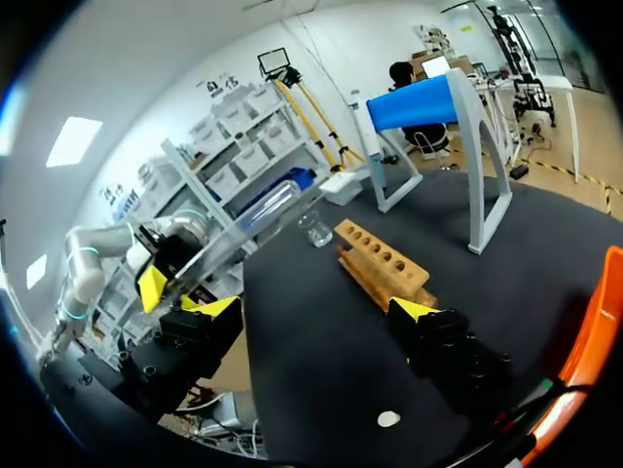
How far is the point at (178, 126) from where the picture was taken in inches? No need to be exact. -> Roughly 72 inches.
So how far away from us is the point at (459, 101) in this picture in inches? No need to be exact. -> 7 inches or so.
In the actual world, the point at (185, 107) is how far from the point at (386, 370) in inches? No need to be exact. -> Roughly 110 inches.
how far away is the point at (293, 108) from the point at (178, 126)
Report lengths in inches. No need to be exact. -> Best guess: 57 inches.
